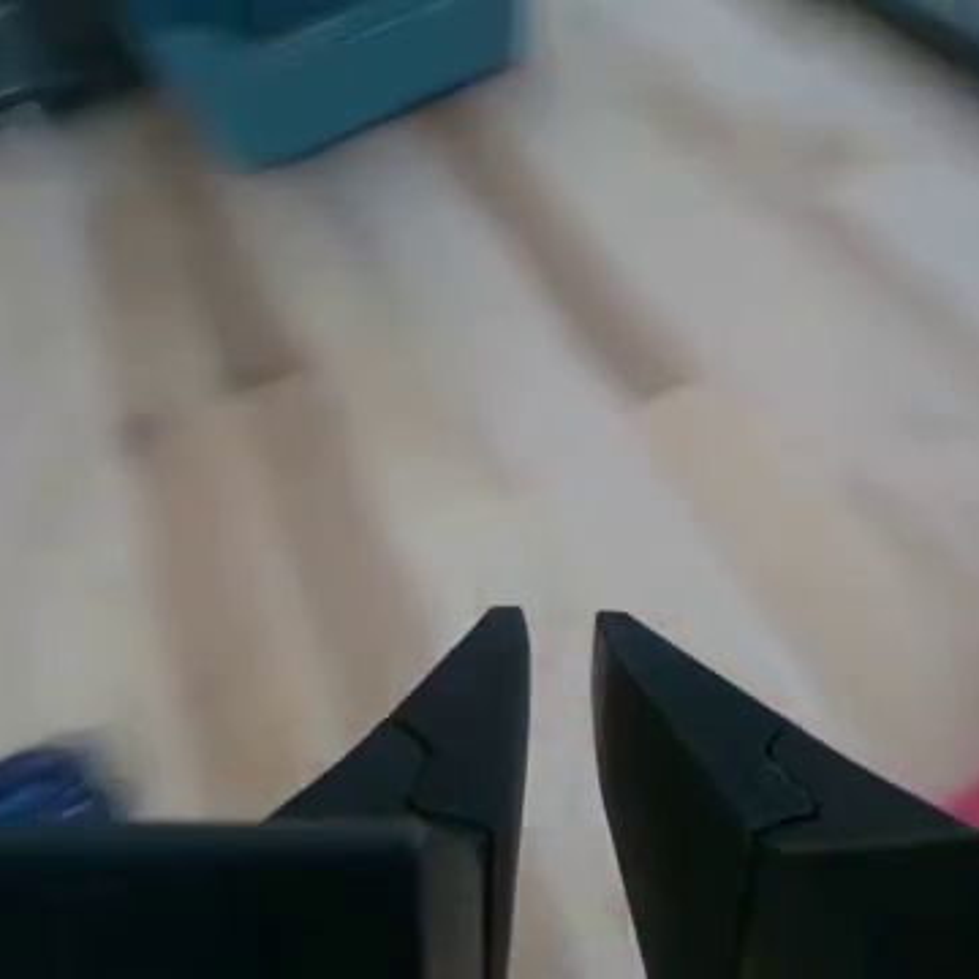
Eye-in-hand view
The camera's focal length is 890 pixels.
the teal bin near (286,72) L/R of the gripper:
left
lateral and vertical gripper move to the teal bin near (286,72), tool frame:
99 mm left, 97 mm up
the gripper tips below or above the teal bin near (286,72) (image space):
below
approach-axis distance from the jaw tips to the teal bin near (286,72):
348 mm
